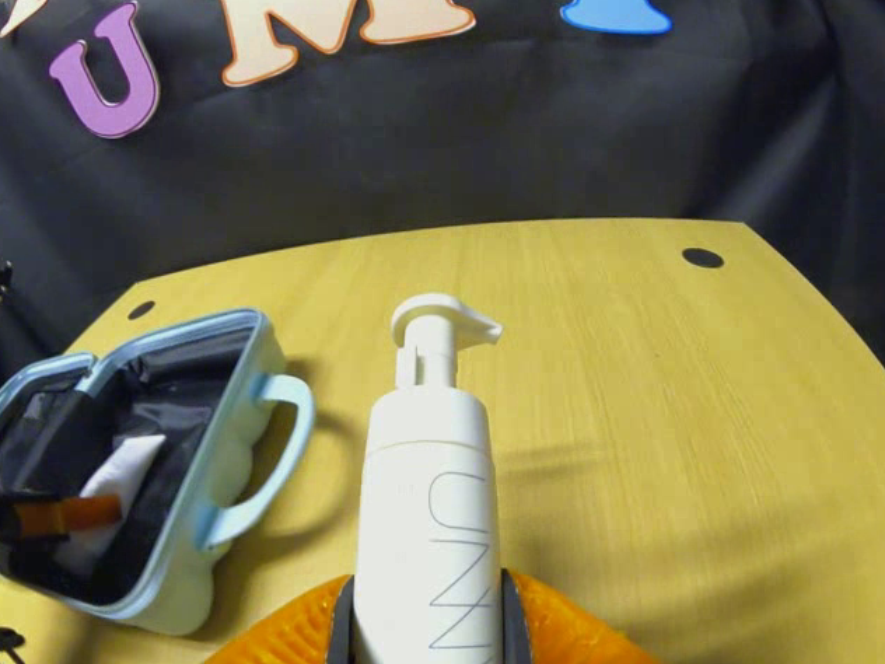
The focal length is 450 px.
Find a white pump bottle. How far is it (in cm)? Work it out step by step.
Location: (429, 510)
Edges: (359, 521), (496, 521)
Apparent span = 496 − 359 = 137 px
Physical span ≈ 4.2 cm
Depth = focal length × physical span / apparent span = 450 × 4.2 / 137 = 13.8 cm
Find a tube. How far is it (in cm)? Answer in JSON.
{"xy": [121, 475], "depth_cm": 34.8}
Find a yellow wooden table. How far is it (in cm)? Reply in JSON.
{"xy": [723, 468], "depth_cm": 28.6}
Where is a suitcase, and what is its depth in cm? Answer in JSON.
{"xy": [191, 566], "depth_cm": 24.6}
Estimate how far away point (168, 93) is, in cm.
48.5
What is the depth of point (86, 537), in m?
0.29
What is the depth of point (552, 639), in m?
0.10
